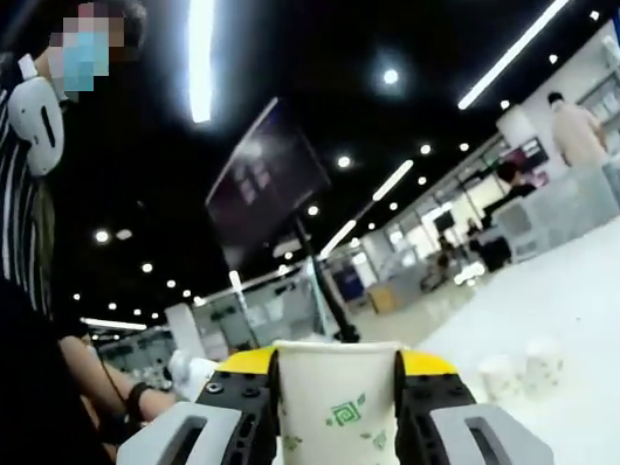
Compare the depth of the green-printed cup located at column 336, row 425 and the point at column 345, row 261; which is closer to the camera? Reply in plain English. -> The green-printed cup located at column 336, row 425 sits closer.
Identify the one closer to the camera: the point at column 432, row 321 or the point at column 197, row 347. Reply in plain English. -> That's the point at column 432, row 321.
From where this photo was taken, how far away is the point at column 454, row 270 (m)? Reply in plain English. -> Around 4.60 meters.
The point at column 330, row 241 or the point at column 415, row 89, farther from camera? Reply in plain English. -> The more distant is the point at column 330, row 241.
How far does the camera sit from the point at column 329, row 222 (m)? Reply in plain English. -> I'd say 5.29 meters.
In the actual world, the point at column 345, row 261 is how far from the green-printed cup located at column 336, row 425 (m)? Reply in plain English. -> My estimate is 5.40 meters.
